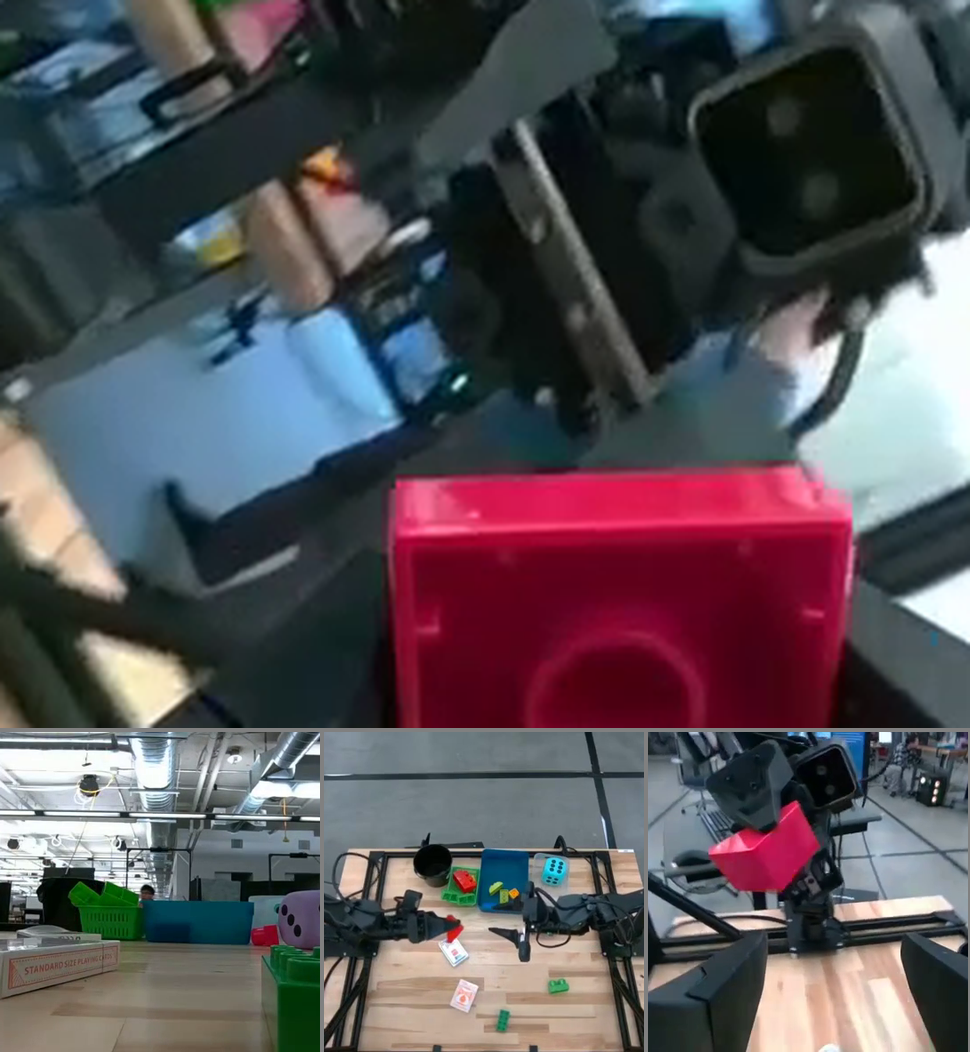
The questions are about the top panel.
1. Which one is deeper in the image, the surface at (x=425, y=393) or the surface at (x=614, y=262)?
The surface at (x=425, y=393).
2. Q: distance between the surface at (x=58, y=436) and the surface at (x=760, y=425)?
101 inches.
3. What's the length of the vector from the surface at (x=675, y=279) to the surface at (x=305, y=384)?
162 inches.
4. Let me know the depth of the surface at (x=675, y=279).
10 inches.
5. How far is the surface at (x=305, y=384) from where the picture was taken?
169 inches.
